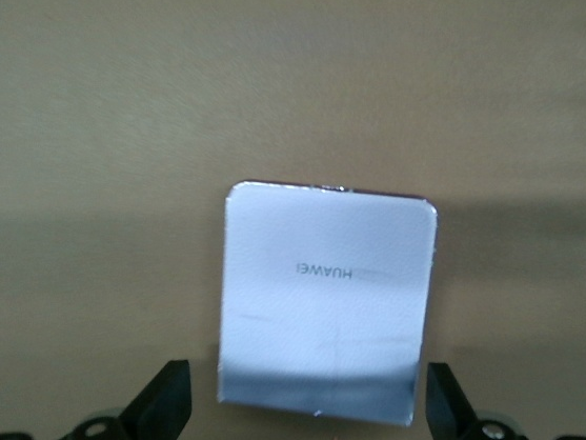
gripper aperture needed for the phone? Answer: The phone: about 7.5 cm.
